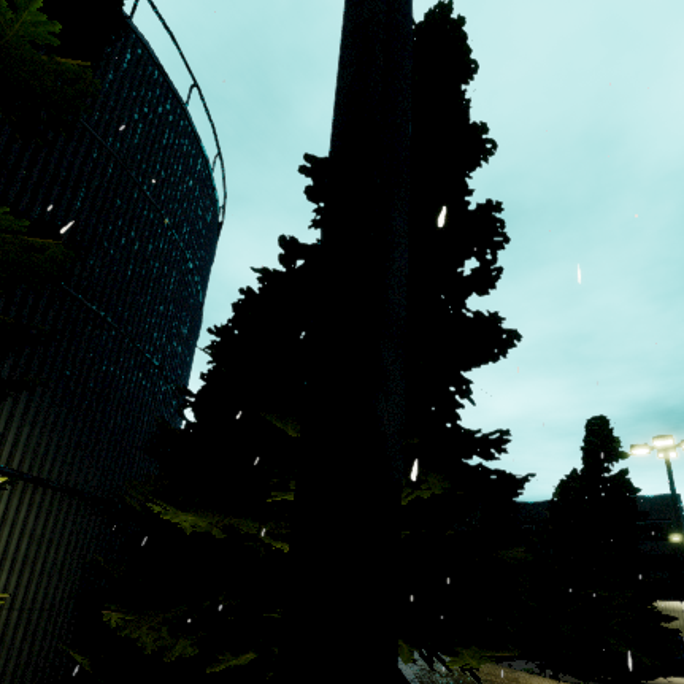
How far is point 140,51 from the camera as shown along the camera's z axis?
11.4m

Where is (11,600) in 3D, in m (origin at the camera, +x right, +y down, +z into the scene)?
(-4.69, 3.70, 6.77)

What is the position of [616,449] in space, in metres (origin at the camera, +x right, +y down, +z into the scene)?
(15.62, 6.31, 28.40)

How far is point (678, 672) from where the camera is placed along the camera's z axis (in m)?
22.5

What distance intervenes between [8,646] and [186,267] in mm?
8620

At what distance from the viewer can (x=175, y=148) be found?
484 inches

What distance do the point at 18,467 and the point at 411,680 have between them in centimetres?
1256

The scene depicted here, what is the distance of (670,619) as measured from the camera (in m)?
24.1

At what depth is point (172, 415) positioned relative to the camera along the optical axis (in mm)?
12040

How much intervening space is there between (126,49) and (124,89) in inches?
35.2

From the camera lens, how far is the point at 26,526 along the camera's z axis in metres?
7.17

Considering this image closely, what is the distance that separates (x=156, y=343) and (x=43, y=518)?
4.42 meters

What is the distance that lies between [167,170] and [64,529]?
7872 millimetres

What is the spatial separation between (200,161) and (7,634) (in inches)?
442

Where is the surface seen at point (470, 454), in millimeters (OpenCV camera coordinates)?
(2138, 1923, 8284)

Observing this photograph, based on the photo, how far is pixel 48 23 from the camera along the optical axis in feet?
13.1

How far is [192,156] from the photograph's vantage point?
13.2m

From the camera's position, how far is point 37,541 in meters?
7.31
